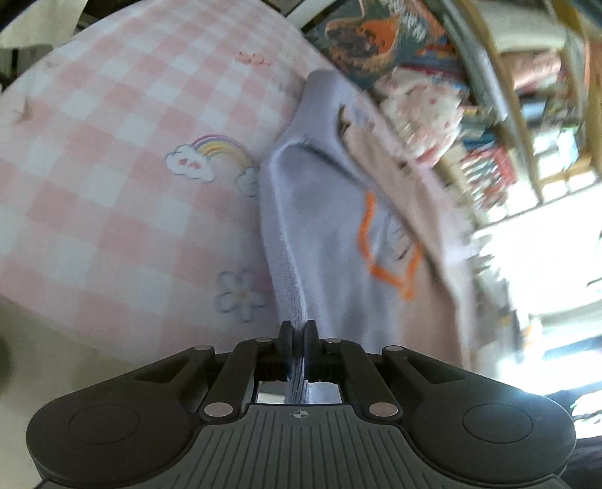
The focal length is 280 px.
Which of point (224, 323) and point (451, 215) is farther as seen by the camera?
point (451, 215)

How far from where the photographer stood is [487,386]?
0.201 feet

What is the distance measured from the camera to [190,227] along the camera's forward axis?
17.3 centimetres

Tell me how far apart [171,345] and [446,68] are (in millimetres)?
774

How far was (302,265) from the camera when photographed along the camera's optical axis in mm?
206

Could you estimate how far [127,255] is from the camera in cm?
13.9

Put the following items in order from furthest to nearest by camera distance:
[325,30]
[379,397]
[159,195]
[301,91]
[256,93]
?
1. [325,30]
2. [301,91]
3. [256,93]
4. [159,195]
5. [379,397]

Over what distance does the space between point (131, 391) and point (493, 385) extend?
0.332 feet

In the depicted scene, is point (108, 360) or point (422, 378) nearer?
point (422, 378)

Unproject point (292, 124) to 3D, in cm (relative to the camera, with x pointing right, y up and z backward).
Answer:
(-1.1, 14.8, -28.2)

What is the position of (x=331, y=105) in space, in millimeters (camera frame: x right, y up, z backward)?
(37, 196, -317)

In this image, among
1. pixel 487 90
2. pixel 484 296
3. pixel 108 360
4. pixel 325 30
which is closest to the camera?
pixel 108 360

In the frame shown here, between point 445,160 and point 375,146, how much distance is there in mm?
509

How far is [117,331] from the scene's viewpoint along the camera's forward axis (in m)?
0.124

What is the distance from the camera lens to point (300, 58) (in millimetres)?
367

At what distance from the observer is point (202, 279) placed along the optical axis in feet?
0.559

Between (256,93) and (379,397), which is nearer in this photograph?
(379,397)

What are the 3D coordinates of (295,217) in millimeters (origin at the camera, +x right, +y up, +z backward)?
(-5, 33, -222)

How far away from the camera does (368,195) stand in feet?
0.987

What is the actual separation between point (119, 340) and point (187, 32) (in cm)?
30.6

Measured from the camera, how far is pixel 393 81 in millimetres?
491

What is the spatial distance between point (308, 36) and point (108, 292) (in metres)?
0.538

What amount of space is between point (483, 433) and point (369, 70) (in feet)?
1.914
